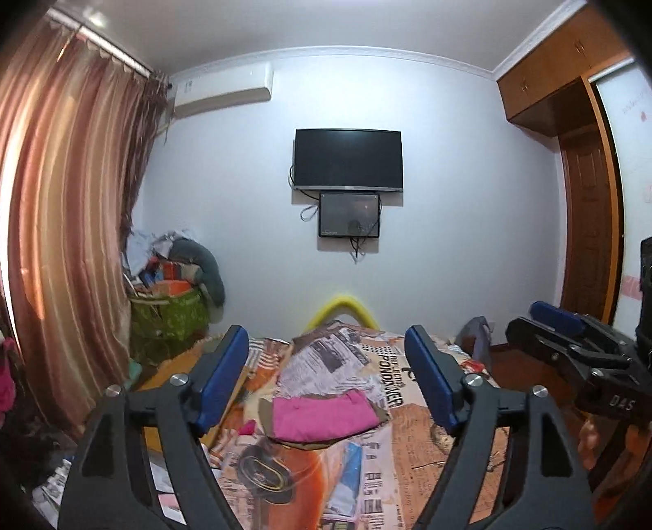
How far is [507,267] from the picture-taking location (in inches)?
66.81

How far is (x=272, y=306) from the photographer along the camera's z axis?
5.868ft

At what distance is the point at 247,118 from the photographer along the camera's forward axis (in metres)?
1.642

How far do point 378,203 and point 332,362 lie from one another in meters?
1.115

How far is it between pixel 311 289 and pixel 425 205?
1.015 metres

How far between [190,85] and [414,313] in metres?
2.589

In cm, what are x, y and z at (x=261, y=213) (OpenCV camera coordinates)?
(-46.1, -36.5, 172.4)

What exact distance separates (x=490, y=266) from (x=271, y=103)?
2146mm

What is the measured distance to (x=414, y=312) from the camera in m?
1.761

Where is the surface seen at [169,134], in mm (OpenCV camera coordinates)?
(-1371, -1140, 1673)

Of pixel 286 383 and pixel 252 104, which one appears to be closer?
pixel 286 383

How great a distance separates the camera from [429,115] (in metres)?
1.582

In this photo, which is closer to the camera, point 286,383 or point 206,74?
point 286,383

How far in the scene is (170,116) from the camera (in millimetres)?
1647

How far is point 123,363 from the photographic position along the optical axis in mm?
1135

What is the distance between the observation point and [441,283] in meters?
1.730

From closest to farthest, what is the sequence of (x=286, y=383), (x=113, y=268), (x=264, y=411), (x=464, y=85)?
(x=264, y=411)
(x=286, y=383)
(x=113, y=268)
(x=464, y=85)

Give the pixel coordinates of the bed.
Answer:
(424, 413)
